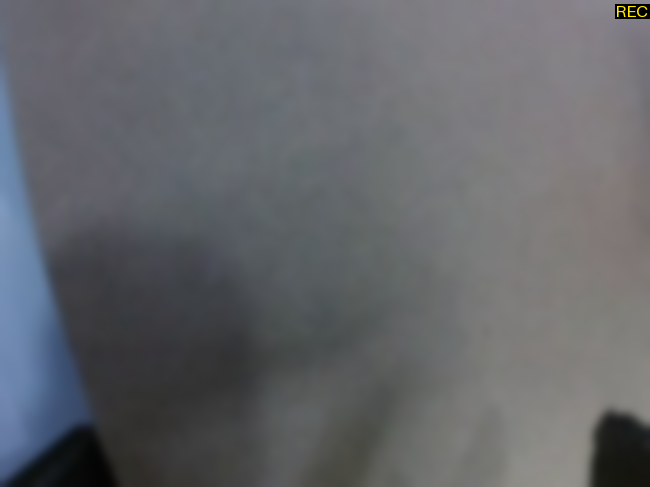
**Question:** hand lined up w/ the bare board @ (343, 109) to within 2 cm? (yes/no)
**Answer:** no

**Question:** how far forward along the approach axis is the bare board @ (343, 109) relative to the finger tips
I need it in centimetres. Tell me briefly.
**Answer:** 7.6 cm more.

